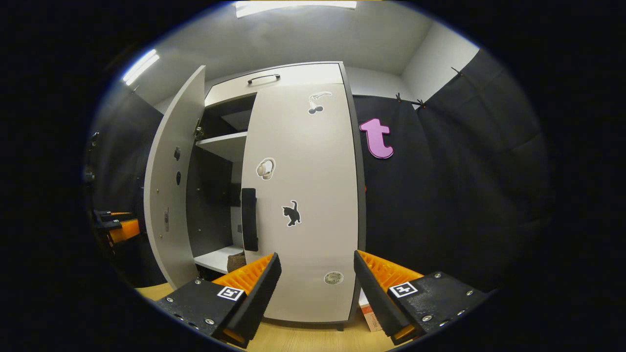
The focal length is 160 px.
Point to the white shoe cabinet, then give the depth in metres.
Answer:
[288, 78], 0.405 metres

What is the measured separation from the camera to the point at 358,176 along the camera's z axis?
31.6cm

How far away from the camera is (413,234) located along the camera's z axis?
2.110 ft

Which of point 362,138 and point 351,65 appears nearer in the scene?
point 362,138

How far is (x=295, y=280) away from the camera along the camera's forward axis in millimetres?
282

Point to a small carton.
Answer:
(368, 313)

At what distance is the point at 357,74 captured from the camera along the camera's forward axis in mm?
1325

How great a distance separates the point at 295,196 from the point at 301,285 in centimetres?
23.9

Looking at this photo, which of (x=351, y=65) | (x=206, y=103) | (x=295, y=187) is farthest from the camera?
(x=351, y=65)

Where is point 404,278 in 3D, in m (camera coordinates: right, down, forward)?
(0.067, 0.083, 0.079)

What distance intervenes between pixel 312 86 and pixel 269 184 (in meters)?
0.33

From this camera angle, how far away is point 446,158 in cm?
63.4

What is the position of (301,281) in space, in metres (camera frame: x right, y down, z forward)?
(-0.027, 0.259, 0.281)

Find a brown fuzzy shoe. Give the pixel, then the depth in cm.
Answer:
(236, 261), 29.8 cm

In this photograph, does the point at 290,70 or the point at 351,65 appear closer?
the point at 290,70

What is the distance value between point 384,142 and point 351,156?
53.4 cm

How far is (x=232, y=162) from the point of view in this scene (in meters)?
0.71

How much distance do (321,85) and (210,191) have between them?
0.60 meters

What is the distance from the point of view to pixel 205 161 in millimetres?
506

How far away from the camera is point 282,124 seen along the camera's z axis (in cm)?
35.6
